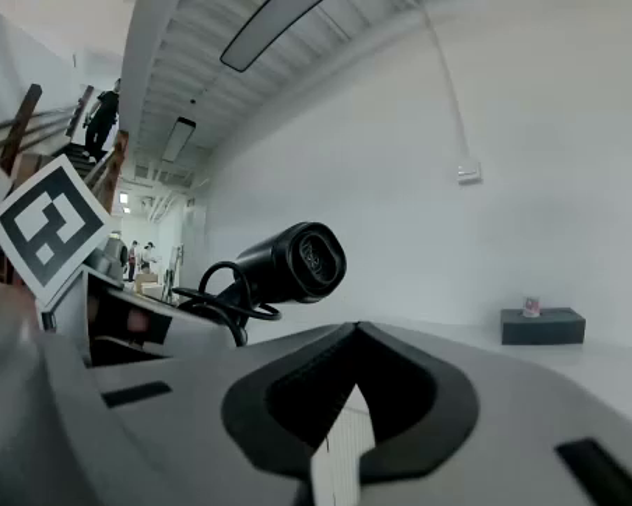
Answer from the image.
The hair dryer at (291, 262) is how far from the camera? roughly 16.0 centimeters
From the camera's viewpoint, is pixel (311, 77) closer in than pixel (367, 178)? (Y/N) N
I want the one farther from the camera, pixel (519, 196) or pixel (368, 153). pixel (368, 153)
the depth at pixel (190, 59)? roughly 123.3 centimeters
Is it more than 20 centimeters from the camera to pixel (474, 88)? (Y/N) Y
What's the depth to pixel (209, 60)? roughly 127.4 centimeters
